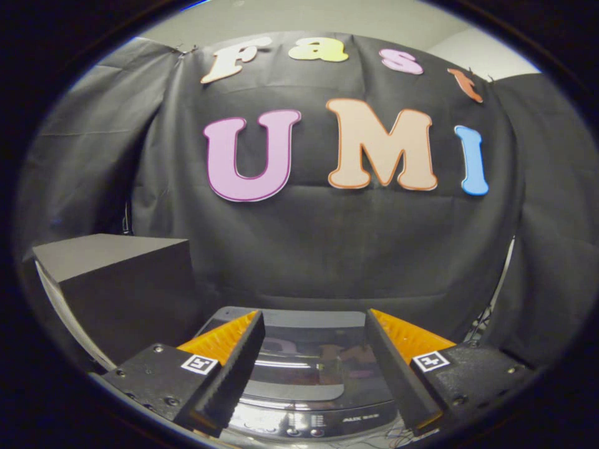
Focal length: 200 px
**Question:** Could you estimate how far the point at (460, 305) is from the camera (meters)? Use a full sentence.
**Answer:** The point at (460, 305) appears at a camera distance of 0.320 m.

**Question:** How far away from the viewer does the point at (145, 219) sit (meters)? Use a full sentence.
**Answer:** Measured from the camera, the point at (145, 219) is 0.352 m away.

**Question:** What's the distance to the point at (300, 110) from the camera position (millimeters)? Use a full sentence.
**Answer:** The camera sees the point at (300, 110) at a depth of 314 mm.

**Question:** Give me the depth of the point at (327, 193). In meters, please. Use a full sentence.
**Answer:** Along the camera's viewing axis, the point at (327, 193) is 0.320 m out.

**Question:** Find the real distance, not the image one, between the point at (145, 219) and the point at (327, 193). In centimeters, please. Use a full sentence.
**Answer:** The point at (327, 193) lies at a distance from the point at (145, 219) of about 38.3 cm.

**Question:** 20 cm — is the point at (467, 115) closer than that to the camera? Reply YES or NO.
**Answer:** NO

